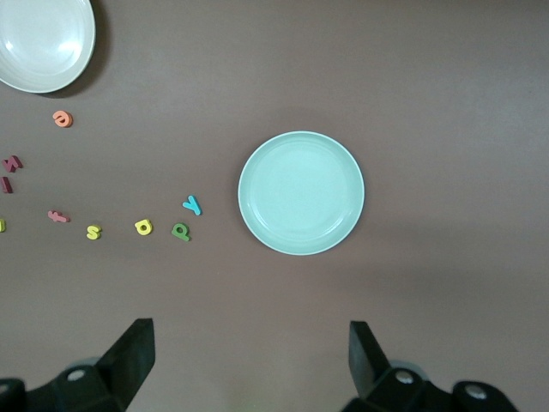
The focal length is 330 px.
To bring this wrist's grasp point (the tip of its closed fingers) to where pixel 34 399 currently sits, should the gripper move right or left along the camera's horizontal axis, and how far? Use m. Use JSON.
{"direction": "left", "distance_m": 0.064}

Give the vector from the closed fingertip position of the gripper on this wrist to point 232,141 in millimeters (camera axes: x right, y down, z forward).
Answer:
(-61, -167, 374)

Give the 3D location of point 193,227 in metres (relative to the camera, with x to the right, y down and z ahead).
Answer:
(-0.143, 0.035, 0.572)

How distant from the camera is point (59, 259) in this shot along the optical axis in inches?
23.56

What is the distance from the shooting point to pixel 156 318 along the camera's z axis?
24.16 inches

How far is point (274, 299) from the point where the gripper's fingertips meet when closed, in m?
0.441

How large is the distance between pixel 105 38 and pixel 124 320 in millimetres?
489

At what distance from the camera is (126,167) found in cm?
55.6

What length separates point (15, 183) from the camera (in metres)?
0.572

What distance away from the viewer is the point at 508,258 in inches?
21.82

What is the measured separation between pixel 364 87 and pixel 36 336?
0.750 meters

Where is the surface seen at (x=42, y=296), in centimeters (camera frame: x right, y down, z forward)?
(-44.0, 16.7, 61.7)

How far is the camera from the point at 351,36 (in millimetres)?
496

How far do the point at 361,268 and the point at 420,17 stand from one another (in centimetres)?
40.0

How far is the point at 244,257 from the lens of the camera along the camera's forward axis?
579 millimetres

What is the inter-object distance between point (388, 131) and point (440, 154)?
0.092 metres

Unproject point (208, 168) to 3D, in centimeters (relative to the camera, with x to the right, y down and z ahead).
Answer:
(-11.3, -6.4, 54.9)

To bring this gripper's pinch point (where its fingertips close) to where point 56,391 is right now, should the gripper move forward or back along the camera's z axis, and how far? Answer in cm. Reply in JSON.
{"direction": "back", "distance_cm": 6.4}

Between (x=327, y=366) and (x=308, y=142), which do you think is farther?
(x=327, y=366)

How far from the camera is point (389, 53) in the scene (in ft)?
1.634

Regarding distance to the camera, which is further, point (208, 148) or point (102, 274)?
point (102, 274)

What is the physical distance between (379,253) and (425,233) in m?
0.082

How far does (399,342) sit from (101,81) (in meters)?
0.676

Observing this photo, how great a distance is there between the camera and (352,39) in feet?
1.629
